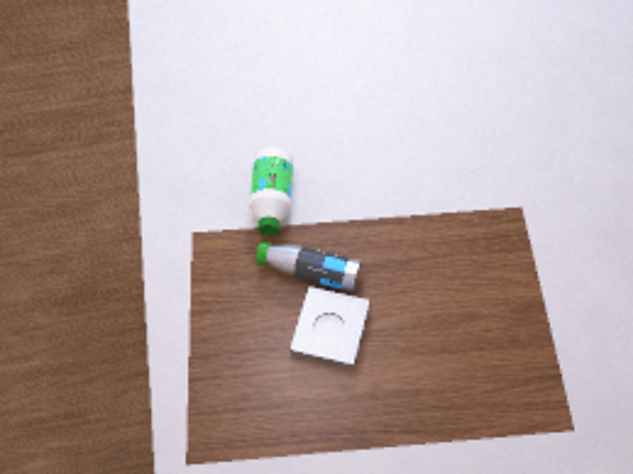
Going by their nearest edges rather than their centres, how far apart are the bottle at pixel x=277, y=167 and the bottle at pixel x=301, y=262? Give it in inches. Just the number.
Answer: 0.6
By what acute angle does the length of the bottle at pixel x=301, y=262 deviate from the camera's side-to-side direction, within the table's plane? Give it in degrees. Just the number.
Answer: 17
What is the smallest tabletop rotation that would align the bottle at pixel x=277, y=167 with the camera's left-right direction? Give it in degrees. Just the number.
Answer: 89
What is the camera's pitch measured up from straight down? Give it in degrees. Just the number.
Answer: 29
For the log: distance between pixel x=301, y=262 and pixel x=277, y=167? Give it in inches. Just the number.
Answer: 5.7
